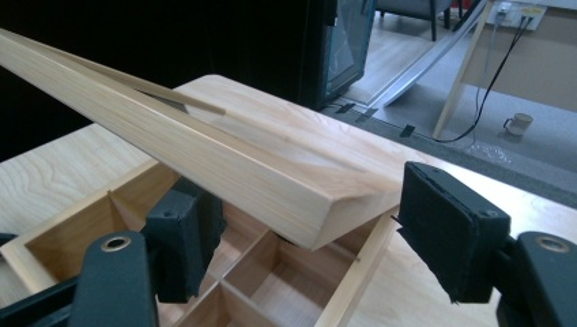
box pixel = (x=60, y=245)
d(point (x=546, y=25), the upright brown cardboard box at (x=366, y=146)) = no upright brown cardboard box in view
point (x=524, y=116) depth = 1.6 m
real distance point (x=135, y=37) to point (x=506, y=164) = 1.8 m
